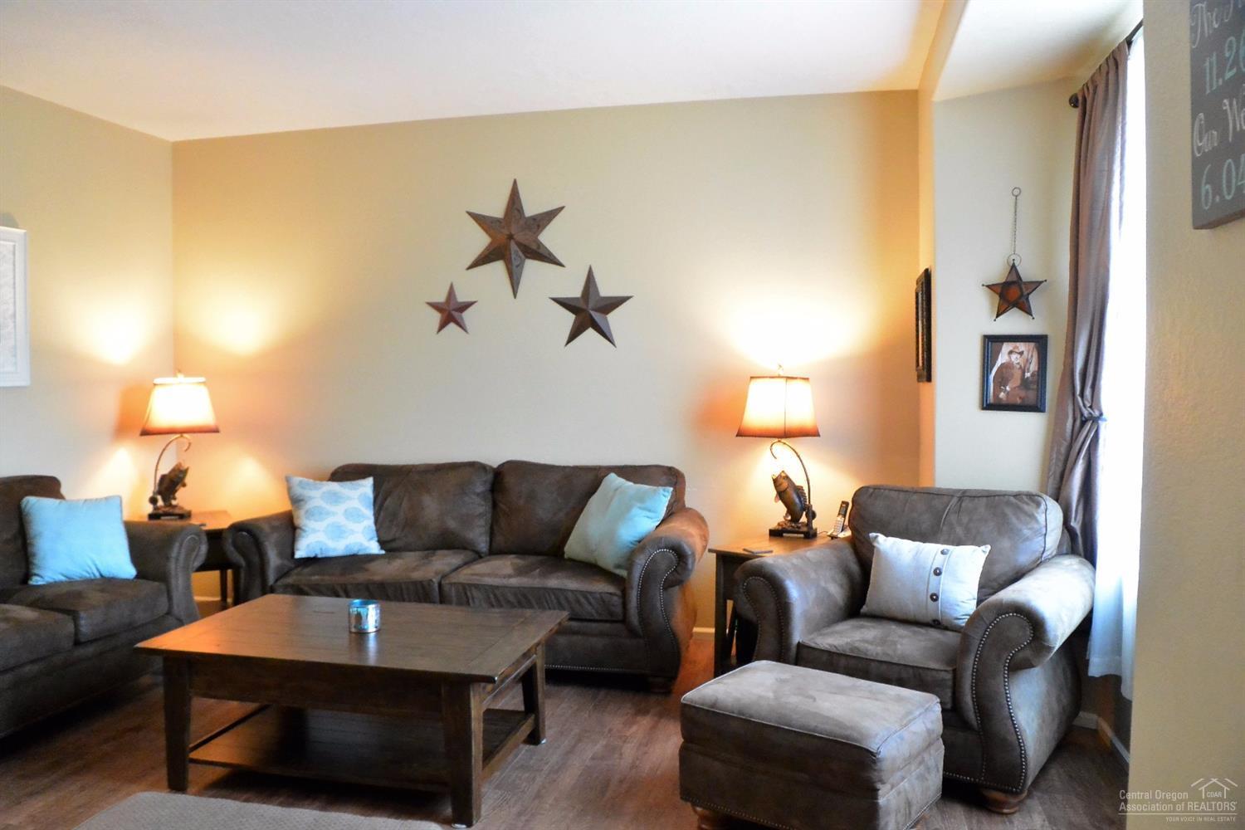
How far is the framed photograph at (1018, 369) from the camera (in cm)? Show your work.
Edge pixels: (1014, 334), (1014, 411)
True size ≈ 30.6 cm
Size in the image = 411 − 334 = 77 px
Focal length ≈ 930 px
Distance = focal length × true size ÷ size in the image = 930 × 30.6 ÷ 77 = 369.6 cm
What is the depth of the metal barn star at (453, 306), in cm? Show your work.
Edge pixels: (425, 303), (476, 303)
True size ≈ 27.7 cm
Size in the image = 476 − 425 = 51 px
Distance = focal length × true size ÷ size in the image = 930 × 27.7 ÷ 51 = 505.1 cm
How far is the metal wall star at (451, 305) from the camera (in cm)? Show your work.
Edge pixels: (425, 303), (476, 303)
True size ≈ 27.6 cm
Size in the image = 476 − 425 = 51 px
Distance = focal length × true size ÷ size in the image = 930 × 27.6 ÷ 51 = 503.3 cm
